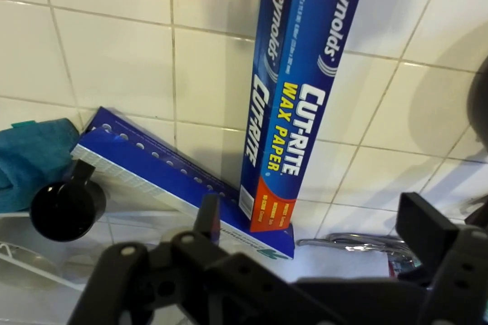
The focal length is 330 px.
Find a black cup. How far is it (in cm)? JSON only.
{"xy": [68, 209], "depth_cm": 44.5}
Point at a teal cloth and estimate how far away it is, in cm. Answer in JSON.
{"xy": [15, 166], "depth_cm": 42.0}
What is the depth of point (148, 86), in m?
0.360
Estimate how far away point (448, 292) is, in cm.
8.1
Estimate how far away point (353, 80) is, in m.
0.339
